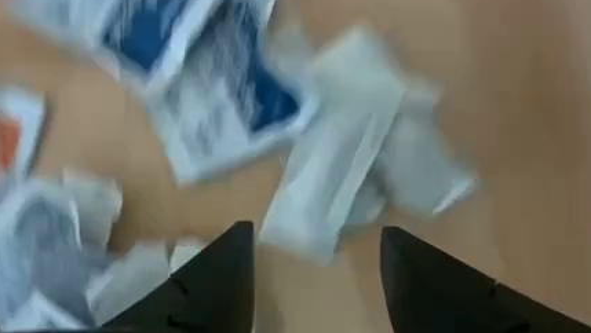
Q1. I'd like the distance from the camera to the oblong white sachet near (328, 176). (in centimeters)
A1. 12.5 cm.

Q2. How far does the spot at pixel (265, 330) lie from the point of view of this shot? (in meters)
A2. 0.133 m.

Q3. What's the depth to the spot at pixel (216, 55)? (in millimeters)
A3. 120 mm.

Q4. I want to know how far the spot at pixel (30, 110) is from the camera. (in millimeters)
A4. 121 mm.

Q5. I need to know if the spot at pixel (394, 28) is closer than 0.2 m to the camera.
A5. Yes.

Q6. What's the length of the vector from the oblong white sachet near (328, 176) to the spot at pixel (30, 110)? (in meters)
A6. 0.085 m.

